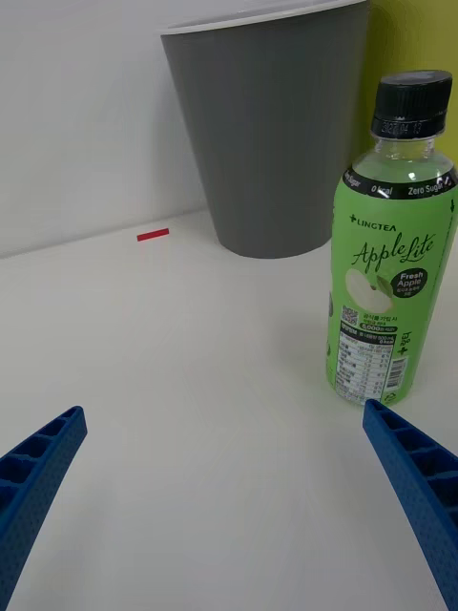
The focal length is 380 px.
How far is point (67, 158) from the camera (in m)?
0.480
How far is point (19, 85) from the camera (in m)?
0.424
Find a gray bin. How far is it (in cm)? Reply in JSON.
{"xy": [269, 121], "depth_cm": 33.0}
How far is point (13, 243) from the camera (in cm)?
52.8
